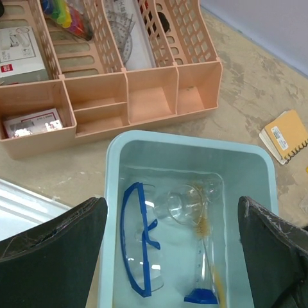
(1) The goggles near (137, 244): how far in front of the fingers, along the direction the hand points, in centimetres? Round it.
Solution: 10 cm
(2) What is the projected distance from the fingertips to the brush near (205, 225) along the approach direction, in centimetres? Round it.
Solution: 13 cm
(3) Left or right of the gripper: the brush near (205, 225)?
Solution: Right
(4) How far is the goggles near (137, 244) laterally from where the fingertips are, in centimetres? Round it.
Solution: Left 6 cm
